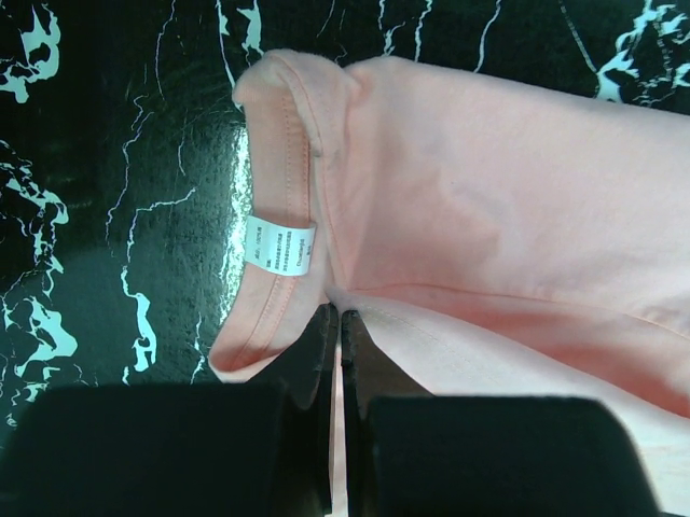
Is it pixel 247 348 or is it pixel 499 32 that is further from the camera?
pixel 247 348

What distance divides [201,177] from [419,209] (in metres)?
0.104

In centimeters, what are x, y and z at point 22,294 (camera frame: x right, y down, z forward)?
(-17.6, 1.7, 22.6)

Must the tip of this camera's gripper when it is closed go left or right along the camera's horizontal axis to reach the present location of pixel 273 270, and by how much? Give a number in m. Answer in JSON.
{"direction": "left", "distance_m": 0.034}

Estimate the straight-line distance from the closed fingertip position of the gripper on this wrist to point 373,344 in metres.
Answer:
0.044

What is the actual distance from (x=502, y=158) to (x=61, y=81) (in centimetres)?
19.7

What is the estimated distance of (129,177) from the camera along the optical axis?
19.9cm

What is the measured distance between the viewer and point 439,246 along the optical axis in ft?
0.670

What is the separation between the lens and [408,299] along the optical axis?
216mm

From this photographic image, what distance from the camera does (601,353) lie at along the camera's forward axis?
0.733 ft

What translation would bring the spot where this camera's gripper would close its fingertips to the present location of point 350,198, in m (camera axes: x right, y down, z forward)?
(0.004, -0.049, 0.045)

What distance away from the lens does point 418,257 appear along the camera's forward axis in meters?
0.208

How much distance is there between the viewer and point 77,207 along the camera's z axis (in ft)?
0.673

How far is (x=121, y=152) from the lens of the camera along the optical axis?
194mm

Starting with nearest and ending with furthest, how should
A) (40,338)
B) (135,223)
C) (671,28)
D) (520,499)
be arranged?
(520,499) → (671,28) → (135,223) → (40,338)

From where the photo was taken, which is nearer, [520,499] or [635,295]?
[520,499]

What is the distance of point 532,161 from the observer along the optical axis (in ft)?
0.612

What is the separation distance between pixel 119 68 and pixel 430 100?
0.135 metres

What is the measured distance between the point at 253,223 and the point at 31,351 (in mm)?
159

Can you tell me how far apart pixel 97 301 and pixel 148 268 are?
0.123ft

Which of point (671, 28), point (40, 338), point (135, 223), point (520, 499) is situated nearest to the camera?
point (520, 499)

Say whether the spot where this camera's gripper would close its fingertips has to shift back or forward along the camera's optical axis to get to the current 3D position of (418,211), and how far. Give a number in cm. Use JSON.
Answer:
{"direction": "forward", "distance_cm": 4.8}

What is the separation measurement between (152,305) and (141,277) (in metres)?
0.017

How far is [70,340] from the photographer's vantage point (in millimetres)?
237

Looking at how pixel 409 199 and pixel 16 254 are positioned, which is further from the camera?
pixel 16 254

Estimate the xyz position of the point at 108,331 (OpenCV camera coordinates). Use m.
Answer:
(-0.133, 0.039, 0.234)

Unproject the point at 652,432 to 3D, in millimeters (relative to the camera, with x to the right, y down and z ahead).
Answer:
(171, 95, 232)
